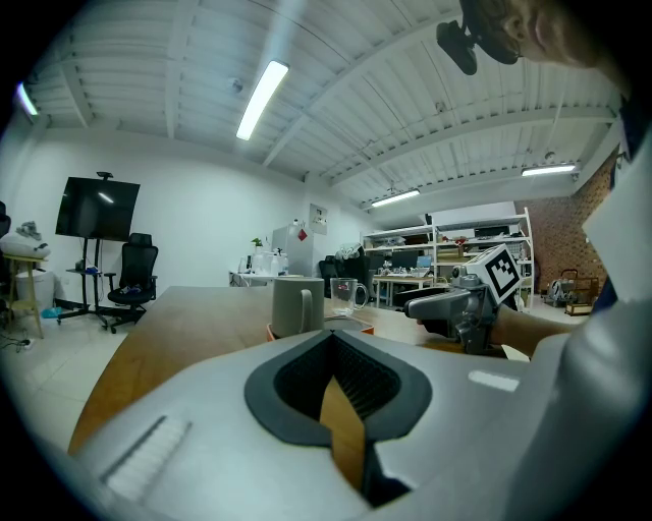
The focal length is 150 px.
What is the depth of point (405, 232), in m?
3.85
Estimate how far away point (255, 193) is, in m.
2.50
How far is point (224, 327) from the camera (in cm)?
27.4
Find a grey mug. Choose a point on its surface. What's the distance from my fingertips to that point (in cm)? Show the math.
Where the fingertips would meet: pixel (338, 328), depth ~ 11.0 cm
Grey mug: pixel (296, 306), depth ~ 20.1 cm
Ahead = object depth - fingertip depth = 20.1 - 11.0 = 9.1 cm
Right of the fingertips ~ -5.0 cm
Down from the fingertips ~ 1.4 cm
Total distance = sqrt(ahead**2 + right**2 + down**2) = sqrt(9.1**2 + (-5.0)**2 + 1.4**2) = 10.5 cm
